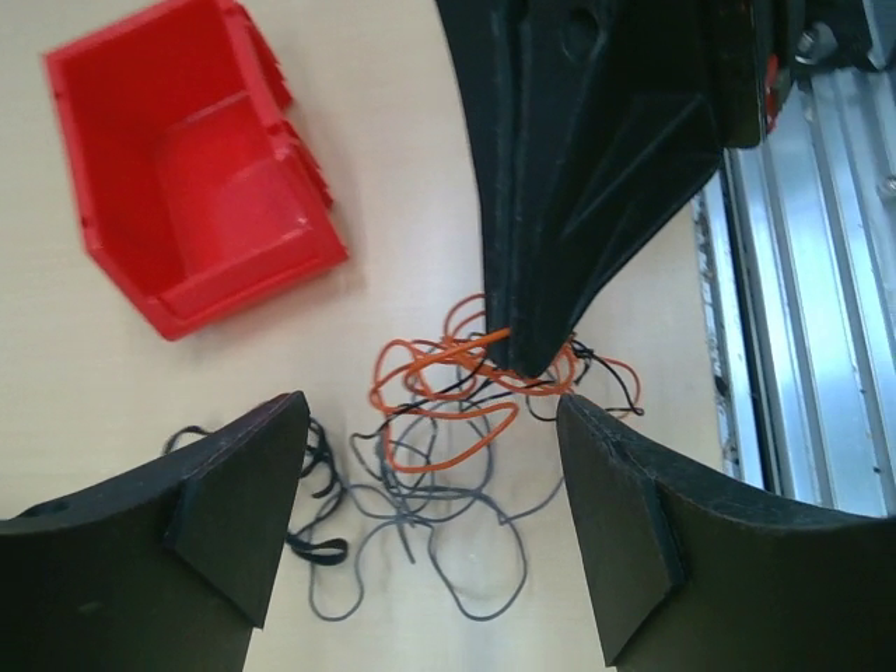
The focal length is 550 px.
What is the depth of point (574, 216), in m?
0.128
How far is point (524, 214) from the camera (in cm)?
12.4
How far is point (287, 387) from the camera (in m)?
0.329
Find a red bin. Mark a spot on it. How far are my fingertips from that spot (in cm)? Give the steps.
Where the fingertips would meet: at (430, 403), depth ~ 14.9 cm
Red bin: at (196, 182), depth ~ 37.4 cm
Ahead = object depth - fingertip depth = 37.4 - 14.9 = 22.5 cm
Right of the fingertips ~ -17.0 cm
Down from the fingertips ~ -12.7 cm
Total distance = sqrt(ahead**2 + right**2 + down**2) = sqrt(22.5**2 + (-17.0)**2 + (-12.7)**2) = 30.9 cm
